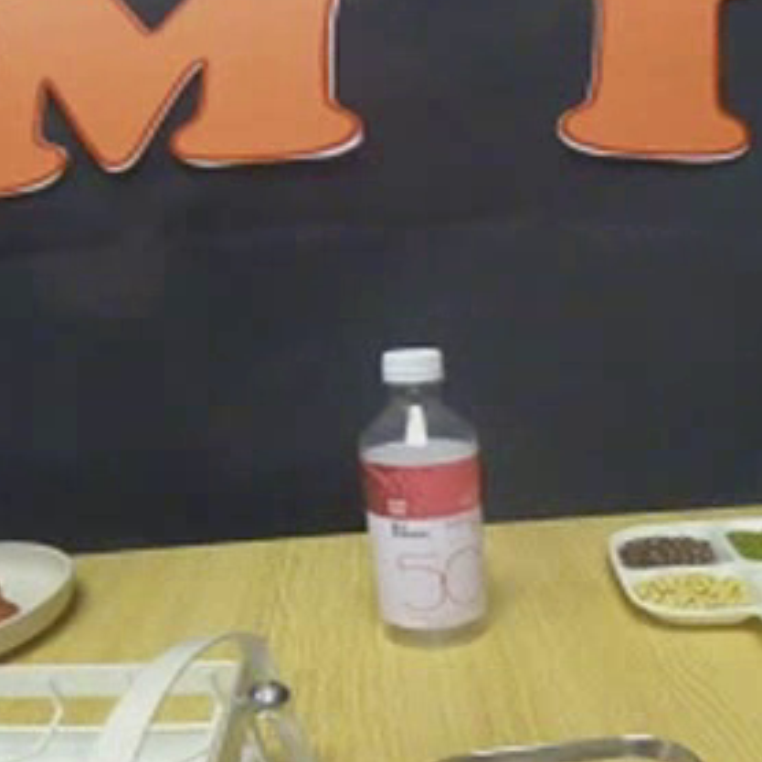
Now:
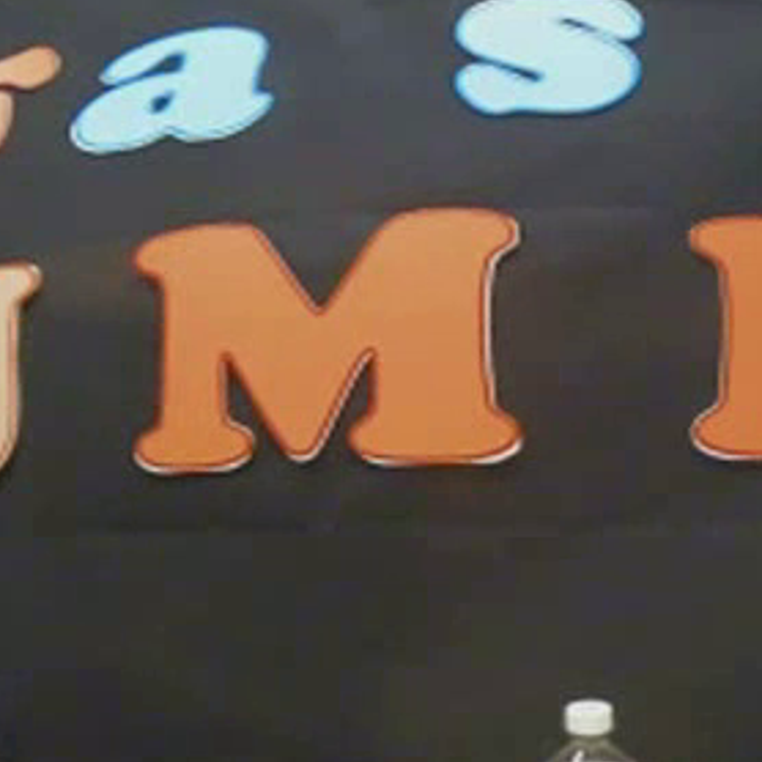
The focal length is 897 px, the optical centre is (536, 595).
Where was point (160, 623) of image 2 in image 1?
out of view
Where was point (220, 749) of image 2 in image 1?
[26, 505]
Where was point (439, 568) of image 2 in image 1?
[254, 258]
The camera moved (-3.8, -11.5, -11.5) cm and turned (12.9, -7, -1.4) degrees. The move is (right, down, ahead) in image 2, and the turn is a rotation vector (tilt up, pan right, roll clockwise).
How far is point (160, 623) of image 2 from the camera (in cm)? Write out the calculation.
Match in image 1: out of view, so can't triangulate
Estimated depth: about 76.6 cm
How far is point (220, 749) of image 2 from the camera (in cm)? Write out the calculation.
Match in image 1: (26, 505)
Lens distortion: too large to triangulate
Estimated depth: about 79.0 cm
